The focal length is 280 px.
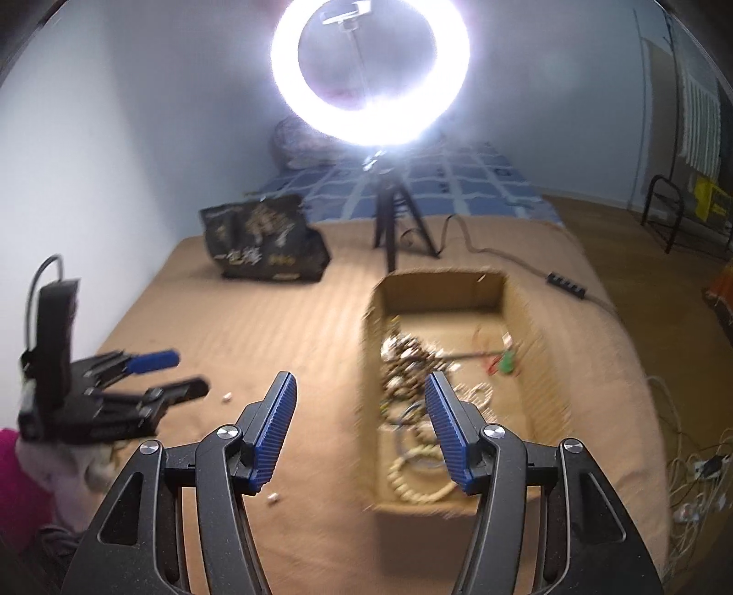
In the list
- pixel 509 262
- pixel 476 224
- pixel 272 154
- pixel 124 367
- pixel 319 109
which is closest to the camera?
pixel 124 367

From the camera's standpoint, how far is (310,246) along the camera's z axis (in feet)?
1.397

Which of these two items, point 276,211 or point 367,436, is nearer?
point 367,436

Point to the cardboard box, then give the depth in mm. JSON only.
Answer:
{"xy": [439, 284], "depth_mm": 340}

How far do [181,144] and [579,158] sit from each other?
1953 mm

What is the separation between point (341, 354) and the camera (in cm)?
34.4

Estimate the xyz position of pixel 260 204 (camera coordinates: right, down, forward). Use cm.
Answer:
(-15.6, -15.6, 40.2)

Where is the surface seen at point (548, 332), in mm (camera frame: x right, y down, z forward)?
(246, 37, 310)

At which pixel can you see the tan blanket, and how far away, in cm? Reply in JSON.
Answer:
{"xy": [284, 320], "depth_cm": 40.4}

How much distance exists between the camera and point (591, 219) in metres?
1.115

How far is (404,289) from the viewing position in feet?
1.139

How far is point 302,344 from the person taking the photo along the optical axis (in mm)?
364

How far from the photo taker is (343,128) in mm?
326

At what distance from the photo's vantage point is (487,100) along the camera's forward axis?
1092 mm

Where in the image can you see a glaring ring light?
(371, 68)

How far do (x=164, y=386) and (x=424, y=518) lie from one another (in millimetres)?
239

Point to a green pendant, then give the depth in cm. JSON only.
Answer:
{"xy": [506, 363], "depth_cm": 28.3}

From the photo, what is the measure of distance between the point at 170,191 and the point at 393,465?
81.8cm

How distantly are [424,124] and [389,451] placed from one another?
1.199ft

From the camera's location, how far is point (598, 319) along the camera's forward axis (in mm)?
304

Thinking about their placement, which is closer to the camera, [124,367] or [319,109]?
[124,367]
